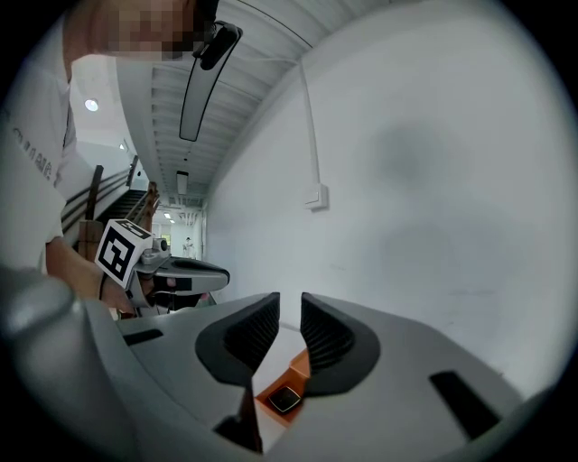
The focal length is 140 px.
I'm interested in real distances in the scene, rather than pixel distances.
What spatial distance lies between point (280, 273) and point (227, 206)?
1.182m

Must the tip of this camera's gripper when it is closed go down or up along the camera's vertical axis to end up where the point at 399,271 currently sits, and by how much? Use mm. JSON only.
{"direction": "down", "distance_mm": 63}

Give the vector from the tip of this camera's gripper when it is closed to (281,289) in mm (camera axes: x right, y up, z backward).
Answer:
(-37, -266, -579)

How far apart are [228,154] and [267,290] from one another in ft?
6.219

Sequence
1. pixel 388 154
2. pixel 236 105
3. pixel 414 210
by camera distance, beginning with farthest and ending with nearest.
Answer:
pixel 236 105 → pixel 388 154 → pixel 414 210

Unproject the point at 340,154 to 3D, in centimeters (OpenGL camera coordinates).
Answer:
(18.8, 27.2, -45.3)

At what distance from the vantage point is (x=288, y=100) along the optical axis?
713 mm

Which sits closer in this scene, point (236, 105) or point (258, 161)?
point (258, 161)

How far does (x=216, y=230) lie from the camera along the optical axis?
192.9 cm

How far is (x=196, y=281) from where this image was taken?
0.485ft

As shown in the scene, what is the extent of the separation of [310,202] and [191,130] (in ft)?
4.664

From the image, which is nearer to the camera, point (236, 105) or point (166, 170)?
point (236, 105)

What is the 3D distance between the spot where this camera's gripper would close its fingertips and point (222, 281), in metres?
0.101

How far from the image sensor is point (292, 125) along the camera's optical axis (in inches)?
26.48

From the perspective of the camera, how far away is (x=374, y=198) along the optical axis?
0.369m

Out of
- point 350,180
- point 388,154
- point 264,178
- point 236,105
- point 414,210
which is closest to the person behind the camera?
point 414,210

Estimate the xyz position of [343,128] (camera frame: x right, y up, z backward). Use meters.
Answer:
(0.206, 0.383, -0.437)

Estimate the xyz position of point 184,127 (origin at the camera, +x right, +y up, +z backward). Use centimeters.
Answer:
(-99.2, 95.5, -93.0)

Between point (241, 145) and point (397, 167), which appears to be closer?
point (397, 167)

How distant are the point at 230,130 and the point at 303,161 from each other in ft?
5.043

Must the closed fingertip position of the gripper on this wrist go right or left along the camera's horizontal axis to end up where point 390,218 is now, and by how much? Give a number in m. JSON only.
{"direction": "right", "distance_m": 0.289}

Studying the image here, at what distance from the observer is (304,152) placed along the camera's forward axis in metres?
0.592

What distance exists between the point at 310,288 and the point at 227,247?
1.213 metres

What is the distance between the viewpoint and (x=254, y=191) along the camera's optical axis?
96.9 cm

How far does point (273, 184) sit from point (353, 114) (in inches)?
21.21

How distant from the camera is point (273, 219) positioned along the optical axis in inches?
30.10

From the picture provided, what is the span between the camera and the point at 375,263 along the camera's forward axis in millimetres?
361
